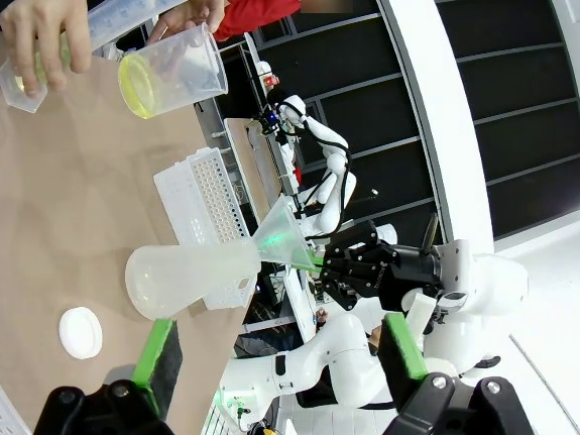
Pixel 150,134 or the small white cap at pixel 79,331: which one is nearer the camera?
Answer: the small white cap at pixel 79,331
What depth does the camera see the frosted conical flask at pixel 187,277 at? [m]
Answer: approx. 0.425 m
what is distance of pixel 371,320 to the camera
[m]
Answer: approx. 4.315 m
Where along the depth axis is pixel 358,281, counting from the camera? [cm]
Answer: approx. 44.3 cm
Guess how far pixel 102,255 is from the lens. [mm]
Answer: approx. 397 mm
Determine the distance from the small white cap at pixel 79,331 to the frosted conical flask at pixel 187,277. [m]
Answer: approx. 0.150 m
